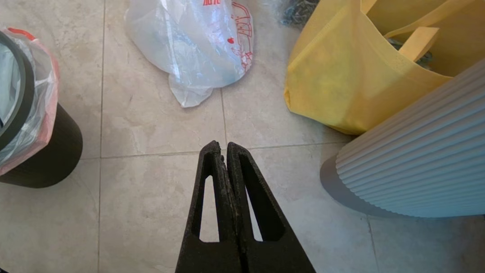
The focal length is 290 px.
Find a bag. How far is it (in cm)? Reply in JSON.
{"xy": [192, 35], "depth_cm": 64.4}
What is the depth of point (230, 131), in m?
0.703
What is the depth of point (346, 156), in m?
0.555
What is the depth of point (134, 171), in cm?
68.3
